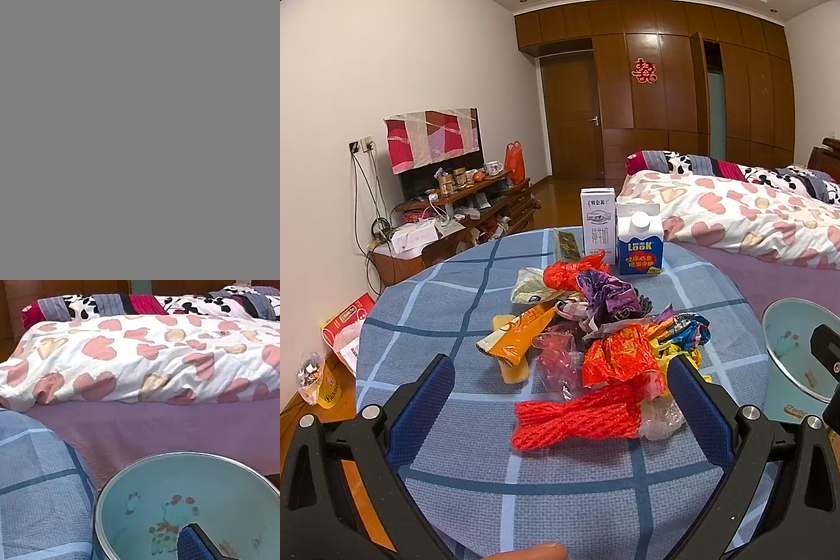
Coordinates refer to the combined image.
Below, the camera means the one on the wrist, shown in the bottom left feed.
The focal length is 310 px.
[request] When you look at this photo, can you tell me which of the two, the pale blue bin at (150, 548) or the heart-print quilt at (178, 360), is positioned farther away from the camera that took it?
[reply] My answer is the heart-print quilt.
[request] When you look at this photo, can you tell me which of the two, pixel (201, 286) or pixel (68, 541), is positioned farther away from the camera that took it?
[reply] My answer is pixel (201, 286).
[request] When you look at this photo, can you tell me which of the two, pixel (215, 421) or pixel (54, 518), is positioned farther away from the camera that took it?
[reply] My answer is pixel (215, 421).
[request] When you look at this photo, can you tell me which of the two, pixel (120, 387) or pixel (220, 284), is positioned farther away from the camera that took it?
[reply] My answer is pixel (220, 284).
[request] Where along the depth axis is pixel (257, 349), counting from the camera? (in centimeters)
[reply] Its depth is about 95.3 cm.
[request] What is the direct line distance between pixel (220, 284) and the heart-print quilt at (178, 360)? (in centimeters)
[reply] ~308.1 cm
